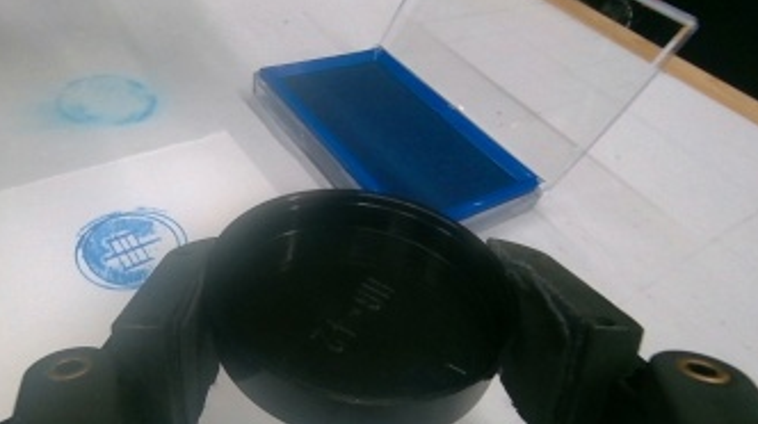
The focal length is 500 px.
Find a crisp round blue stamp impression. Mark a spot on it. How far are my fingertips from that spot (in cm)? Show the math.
Where the fingertips would meet: at (351, 290), depth ~ 11.2 cm
Crisp round blue stamp impression: at (126, 240), depth ~ 19.9 cm
Forward = object depth - fingertip depth = 19.9 - 11.2 = 8.7 cm
Right of the fingertips ~ -8.3 cm
Down from the fingertips ~ -1.5 cm
Distance = sqrt(forward**2 + right**2 + down**2) = sqrt(8.7**2 + (-8.3)**2 + (-1.5)**2) = 12.1 cm
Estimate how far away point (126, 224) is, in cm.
20.4
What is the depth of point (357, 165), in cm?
22.7
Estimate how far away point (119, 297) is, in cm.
18.2
